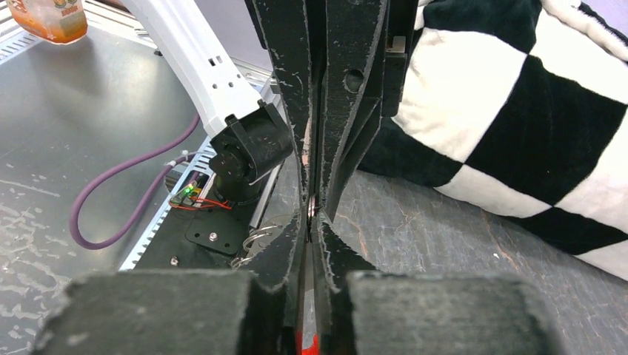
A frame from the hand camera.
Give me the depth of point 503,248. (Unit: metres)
Maybe 0.537 m.

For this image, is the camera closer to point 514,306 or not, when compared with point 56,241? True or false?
true

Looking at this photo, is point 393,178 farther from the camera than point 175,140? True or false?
true

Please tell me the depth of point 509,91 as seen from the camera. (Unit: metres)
0.406 m.

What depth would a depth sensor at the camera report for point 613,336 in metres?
0.485 m from the camera.

